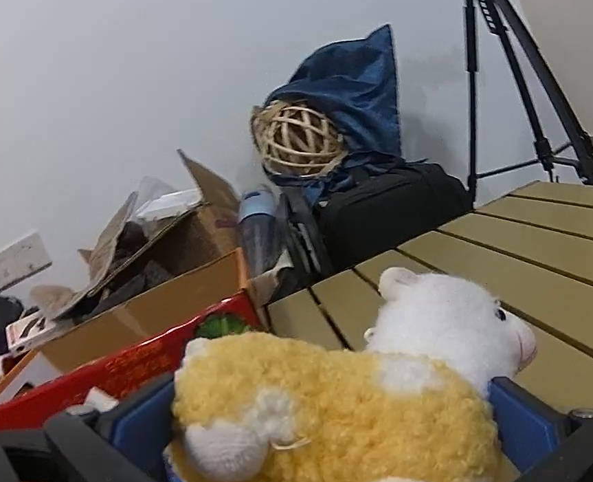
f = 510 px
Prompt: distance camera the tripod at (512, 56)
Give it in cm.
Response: Close to 94.8 centimeters.

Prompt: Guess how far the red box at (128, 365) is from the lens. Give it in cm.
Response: Estimated at 43.6 centimeters.

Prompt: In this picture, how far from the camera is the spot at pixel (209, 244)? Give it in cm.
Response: That's 80.9 centimeters.

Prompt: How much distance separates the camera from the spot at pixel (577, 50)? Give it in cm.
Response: That's 232.4 centimeters.

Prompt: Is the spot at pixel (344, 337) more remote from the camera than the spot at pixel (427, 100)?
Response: no

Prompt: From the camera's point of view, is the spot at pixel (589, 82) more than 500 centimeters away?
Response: no

